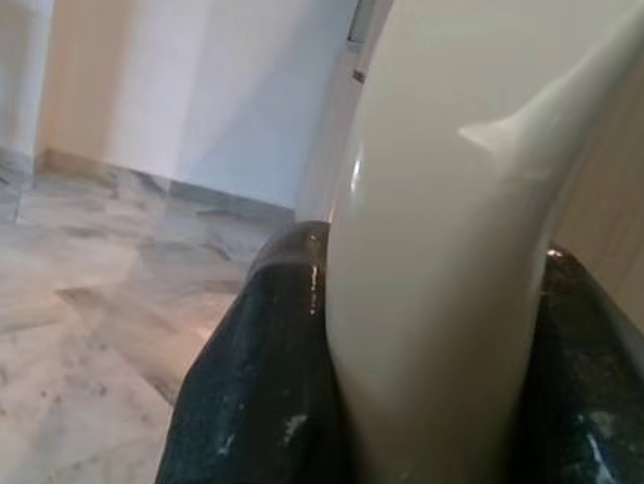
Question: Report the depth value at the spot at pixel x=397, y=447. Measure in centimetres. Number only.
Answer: 6.1

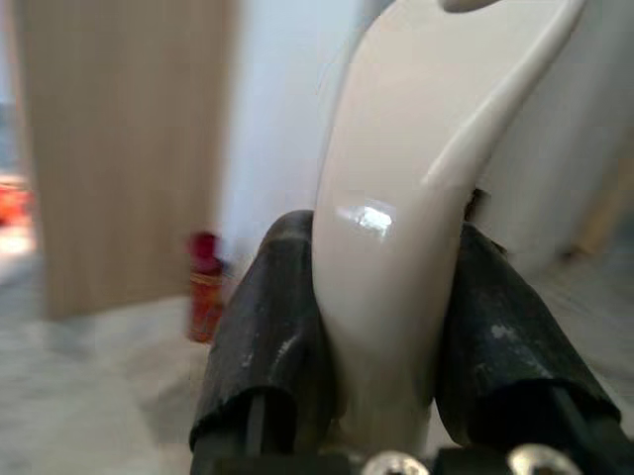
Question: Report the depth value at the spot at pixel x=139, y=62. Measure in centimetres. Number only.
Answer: 86.5

